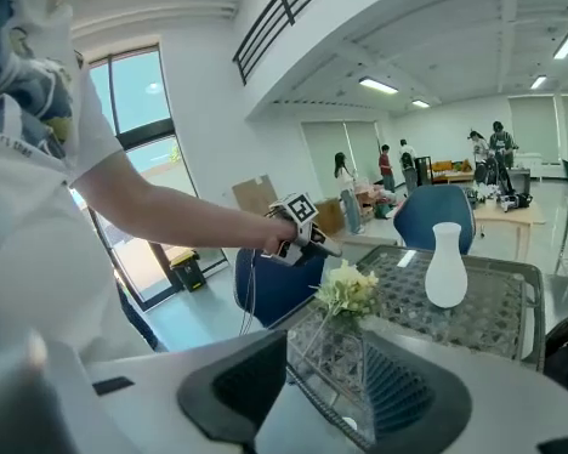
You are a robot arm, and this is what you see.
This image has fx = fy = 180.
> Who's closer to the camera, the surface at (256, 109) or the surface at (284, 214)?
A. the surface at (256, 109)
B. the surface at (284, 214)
B
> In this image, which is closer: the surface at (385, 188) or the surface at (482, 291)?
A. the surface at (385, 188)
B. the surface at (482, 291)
B
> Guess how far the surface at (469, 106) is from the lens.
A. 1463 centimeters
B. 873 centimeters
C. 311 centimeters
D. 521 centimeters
C
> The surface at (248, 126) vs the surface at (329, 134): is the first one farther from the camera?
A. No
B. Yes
A
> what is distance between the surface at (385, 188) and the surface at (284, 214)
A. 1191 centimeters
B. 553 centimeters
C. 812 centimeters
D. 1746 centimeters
B
